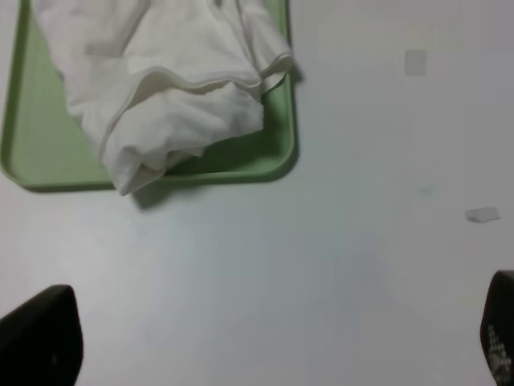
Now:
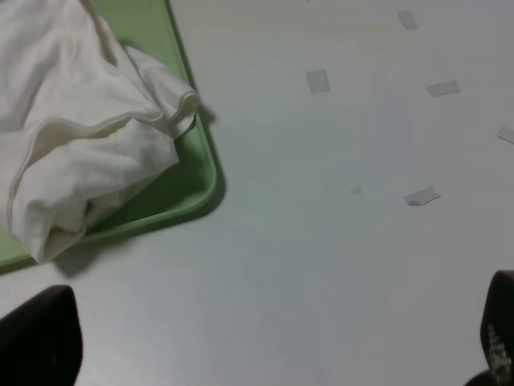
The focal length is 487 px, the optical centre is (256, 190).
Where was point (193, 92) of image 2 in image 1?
[289, 53]
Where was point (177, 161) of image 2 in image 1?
[261, 128]
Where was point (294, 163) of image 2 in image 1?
[369, 149]
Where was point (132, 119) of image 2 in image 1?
[231, 82]
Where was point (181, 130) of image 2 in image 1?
[268, 86]
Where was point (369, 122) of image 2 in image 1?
[455, 123]
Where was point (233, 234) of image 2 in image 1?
[296, 206]
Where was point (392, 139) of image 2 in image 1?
[472, 147]
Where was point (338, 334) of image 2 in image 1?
[370, 324]
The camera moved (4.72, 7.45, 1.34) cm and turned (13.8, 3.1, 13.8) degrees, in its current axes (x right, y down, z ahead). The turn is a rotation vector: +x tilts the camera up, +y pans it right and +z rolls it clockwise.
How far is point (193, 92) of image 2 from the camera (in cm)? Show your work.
Match in image 1: (289, 53)
Lens distortion: small
With the camera's turn undone = (289, 53) rotated by (-13.8, -3.1, -13.8) degrees = (243, 172)
Shift in y = 172 - 92 = 80 px
Pixels from centre = 172 - 190 = -18 px
Depth = (focal length × move down - pixels from centre × move ahead) / shift = (487 × 7.45 - (-18) × 1.34) / 80 = (3628.15 - (-24.12)) / 80 = 3652.27 / 80 = 45.7 cm
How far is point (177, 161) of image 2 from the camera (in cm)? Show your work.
Match in image 1: (261, 128)
Lens distortion: small
With the camera's turn undone = (261, 128) rotated by (-13.8, -3.1, -13.8) degrees = (234, 249)
Shift in y = 249 - 161 = 88 px
Pixels from centre = 249 - 190 = 59 px
Depth = (focal length × move down - pixels from centre × move ahead) / shift = (487 × 7.45 - 59 × 1.34) / 88 = (3628.15 - 79.06) / 88 = 3549.09 / 88 = 40.3 cm
